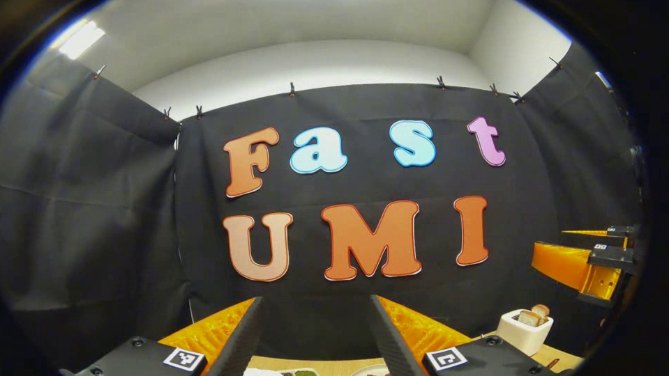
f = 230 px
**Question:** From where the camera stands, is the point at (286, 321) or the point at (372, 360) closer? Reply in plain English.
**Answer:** That would be the point at (372, 360).

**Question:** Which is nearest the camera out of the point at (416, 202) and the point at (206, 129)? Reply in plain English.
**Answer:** Going with the point at (416, 202).

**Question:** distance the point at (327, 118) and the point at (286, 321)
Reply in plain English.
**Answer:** Straight line: 100.3 cm.

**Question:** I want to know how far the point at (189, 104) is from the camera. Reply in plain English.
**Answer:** About 126.1 cm.

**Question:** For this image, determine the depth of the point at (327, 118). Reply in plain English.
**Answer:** Close to 97.3 cm.

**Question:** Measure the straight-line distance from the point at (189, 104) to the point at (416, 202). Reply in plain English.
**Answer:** ~160.1 cm

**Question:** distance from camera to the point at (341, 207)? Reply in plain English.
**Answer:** About 82.2 cm from the camera.

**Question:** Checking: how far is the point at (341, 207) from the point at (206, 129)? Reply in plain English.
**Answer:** Somewhere around 92.1 cm.

